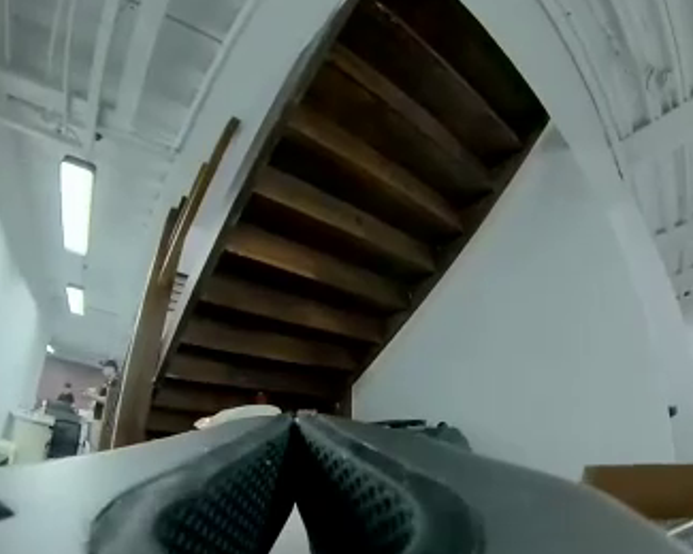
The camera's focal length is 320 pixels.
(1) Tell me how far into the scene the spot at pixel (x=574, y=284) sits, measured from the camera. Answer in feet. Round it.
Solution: 5 ft.
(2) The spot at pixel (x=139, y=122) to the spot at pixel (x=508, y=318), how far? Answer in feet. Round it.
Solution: 7 ft.
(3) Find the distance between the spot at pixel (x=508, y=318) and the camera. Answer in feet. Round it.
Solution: 5 ft.
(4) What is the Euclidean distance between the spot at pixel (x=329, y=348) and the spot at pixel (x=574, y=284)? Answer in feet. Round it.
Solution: 5 ft.
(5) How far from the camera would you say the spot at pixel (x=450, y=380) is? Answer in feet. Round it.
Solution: 5 ft.
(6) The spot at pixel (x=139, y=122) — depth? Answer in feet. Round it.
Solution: 5 ft.
